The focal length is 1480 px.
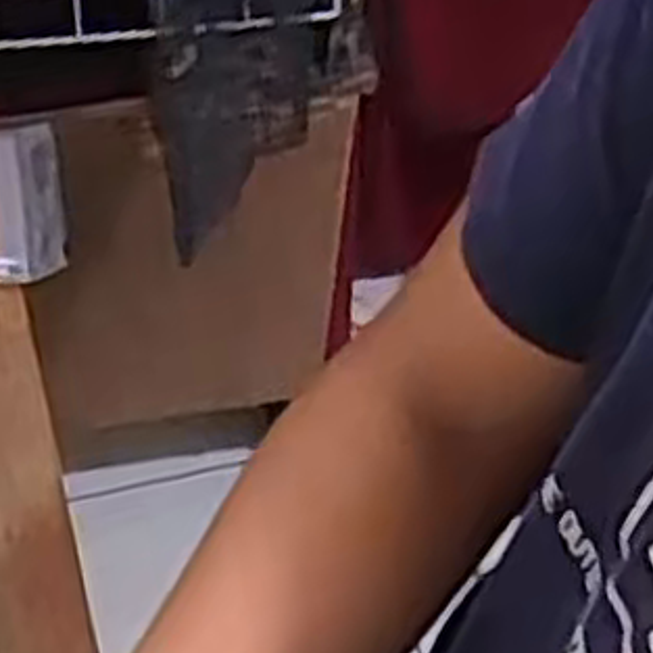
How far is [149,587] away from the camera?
155.9 centimetres

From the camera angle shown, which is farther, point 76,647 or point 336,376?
point 76,647

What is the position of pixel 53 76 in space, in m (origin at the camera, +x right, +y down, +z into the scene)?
(-0.194, -0.176, 1.057)

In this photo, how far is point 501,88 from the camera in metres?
1.755

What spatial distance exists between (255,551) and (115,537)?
1.170m

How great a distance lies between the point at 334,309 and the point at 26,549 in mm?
616

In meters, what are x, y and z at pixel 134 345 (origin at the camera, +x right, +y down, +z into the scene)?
(-0.172, 0.017, 1.326)

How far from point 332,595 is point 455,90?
52.04 inches

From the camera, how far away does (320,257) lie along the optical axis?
1.318m

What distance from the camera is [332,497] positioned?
0.461 metres

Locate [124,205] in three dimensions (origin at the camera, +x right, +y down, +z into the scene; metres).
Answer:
(-0.161, -0.096, 1.182)

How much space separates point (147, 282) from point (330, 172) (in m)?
0.183

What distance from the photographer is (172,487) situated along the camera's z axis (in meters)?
1.650

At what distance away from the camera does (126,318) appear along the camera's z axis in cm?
129.0

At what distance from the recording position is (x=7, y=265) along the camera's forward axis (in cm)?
91.3

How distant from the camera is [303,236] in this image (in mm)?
1291

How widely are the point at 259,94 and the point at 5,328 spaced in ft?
1.002

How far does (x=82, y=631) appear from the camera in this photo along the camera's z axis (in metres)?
0.809

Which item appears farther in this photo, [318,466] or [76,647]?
[76,647]

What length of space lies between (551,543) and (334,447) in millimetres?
86
